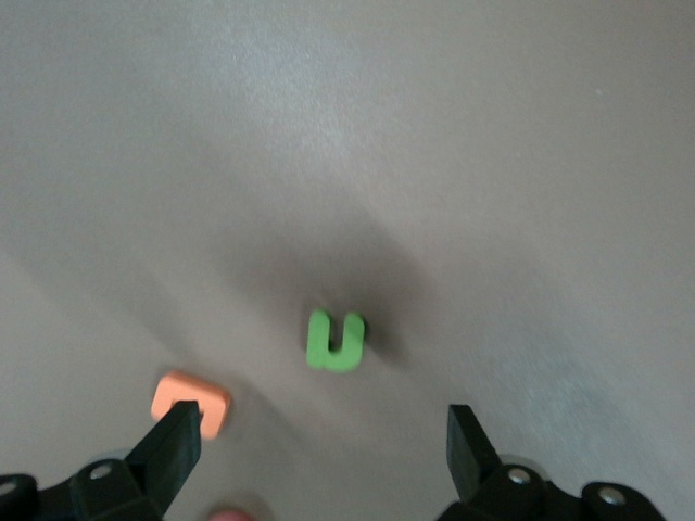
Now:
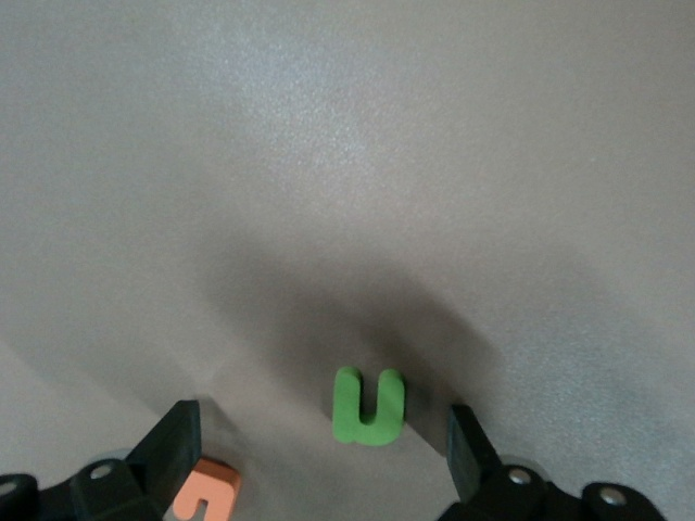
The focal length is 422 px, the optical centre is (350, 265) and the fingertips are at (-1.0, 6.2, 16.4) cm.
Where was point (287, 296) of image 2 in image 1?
[275, 250]
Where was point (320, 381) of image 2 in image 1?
[298, 319]
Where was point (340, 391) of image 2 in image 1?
[314, 328]
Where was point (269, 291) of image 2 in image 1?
[261, 245]
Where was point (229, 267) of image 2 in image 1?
[228, 224]
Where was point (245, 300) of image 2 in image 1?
[241, 251]
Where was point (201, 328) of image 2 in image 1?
[202, 272]
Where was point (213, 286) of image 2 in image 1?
[215, 239]
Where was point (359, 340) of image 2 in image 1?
[331, 288]
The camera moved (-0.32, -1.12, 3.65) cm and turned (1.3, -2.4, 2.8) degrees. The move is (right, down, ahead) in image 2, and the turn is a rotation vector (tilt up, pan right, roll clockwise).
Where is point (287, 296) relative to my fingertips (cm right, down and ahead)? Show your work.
Match in image 1: (275, 250)
Lens distortion: small
Corrected for the turn = (275, 250) rotated by (-1.3, 2.4, -2.8) degrees = (293, 263)
Disparity in y = 263 - 296 = -33 px
Pixels from centre = 263 - 265 = -2 px
Depth = (focal length · move down - pixels from centre · move ahead) / disparity = (422 · (-1.12) - (-2) · 3.65) / (-33) = (-472.64 - (-7.3)) / (-33) = -465.34 / (-33) = 14.1 cm
Right of the camera = (x - centre x) · depth / focal length = (287 - 350) · 14.1 / 422 = -2.1 cm
Down from the camera = (y - centre y) · depth / focal length = (296 - 265) · 14.1 / 422 = 1.0 cm
Offset = (right, down, depth) - fingertips = (-2.1, 1.0, 14.1) - (-1.0, 6.2, 16.4) = (-1.1, -5.2, -2.3) cm
Would closing now pinch that exact spot? no
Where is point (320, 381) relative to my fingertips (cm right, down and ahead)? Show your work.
Match in image 1: (298, 319)
Lens distortion: small
Corrected for the turn = (298, 319) rotated by (-1.3, 2.4, -2.8) degrees = (319, 331)
Disparity in y = 331 - 381 = -50 px
Pixels from centre = 331 - 265 = 66 px
Depth = (focal length · move down - pixels from centre · move ahead) / disparity = (422 · (-1.12) - 66 · 3.65) / (-50) = (-472.64 - 240.9) / (-50) = -713.54 / (-50) = 14.3 cm
Right of the camera = (x - centre x) · depth / focal length = (320 - 350) · 14.3 / 422 = -1.0 cm
Down from the camera = (y - centre y) · depth / focal length = (381 - 265) · 14.3 / 422 = 3.9 cm
Offset = (right, down, depth) - fingertips = (-1.0, 3.9, 14.3) - (-1.0, 6.2, 16.4) = (0.0, -2.3, -2.1) cm
Would closing now pinch that exact spot? no
